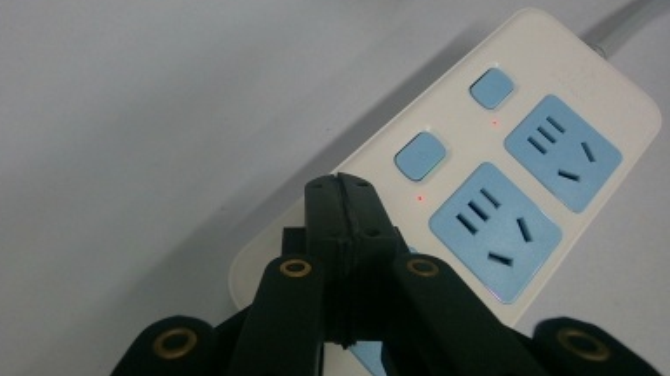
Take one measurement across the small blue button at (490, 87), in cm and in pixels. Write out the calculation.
Physical span ≈ 1.1 cm
Edges: (480, 77), (502, 100)
Span in the image = √((502 - 480)² + (100 - 77)²) = 32 px
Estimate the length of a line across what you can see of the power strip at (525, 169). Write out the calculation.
Physical span ≈ 6.9 cm
Edges: (430, 89), (589, 222)
Span in the image = √((589 - 430)² + (222 - 89)²) = 207 px
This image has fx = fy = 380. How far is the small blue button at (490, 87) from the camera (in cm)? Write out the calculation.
Depth = focal length · physical span / span in the image = 380 · 1.1 / 32 = 13.1 cm
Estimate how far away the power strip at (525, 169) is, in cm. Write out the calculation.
Depth = focal length · physical span / span in the image = 380 · 6.9 / 207 = 12.7 cm
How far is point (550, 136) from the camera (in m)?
0.134
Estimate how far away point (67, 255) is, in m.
0.129
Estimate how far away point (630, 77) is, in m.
0.188
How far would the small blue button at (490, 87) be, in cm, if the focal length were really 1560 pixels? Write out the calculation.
Depth = focal length · physical span / span in the image = 1560 · 1.1 / 32 = 53.6 cm
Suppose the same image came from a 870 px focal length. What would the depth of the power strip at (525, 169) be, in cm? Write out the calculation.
Depth = focal length · physical span / span in the image = 870 · 6.9 / 207 = 29.0 cm
